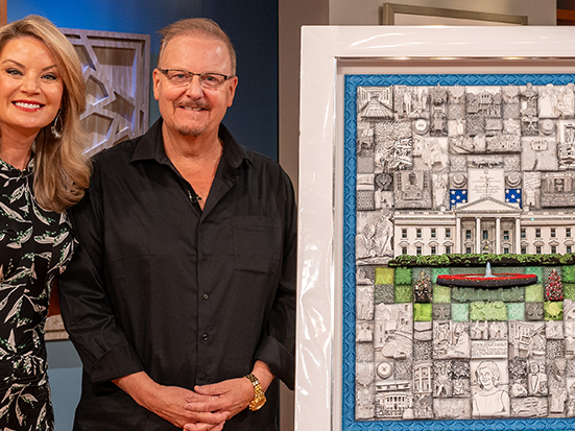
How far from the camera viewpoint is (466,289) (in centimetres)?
214

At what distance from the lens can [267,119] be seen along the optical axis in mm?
4771

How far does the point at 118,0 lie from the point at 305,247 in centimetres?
250

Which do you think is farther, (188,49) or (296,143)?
(296,143)

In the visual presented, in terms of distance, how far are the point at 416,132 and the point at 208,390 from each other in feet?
2.25

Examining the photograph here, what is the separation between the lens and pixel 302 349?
2.13 m

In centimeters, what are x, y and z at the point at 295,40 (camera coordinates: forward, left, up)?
(370, -3, 60)

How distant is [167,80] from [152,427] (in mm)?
717

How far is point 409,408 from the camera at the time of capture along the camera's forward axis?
211cm

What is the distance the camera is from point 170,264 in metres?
2.27

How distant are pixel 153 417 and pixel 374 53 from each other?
882 millimetres

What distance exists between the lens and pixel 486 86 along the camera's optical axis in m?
2.22

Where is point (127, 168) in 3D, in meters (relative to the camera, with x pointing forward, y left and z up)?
(2.34, 0.34, 0.10)

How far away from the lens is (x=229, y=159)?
7.73ft

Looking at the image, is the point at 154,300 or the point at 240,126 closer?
the point at 154,300

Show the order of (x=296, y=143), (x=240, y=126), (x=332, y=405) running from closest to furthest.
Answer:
(x=332, y=405) → (x=296, y=143) → (x=240, y=126)

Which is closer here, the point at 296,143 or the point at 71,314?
the point at 71,314

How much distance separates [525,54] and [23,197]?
106cm

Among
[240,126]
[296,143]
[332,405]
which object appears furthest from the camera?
[240,126]

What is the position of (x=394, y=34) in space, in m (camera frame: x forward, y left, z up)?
(2.24, -0.23, 0.38)

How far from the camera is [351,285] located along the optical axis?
85.2 inches

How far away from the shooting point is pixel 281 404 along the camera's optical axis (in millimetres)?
4223

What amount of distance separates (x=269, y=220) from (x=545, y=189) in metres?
0.60
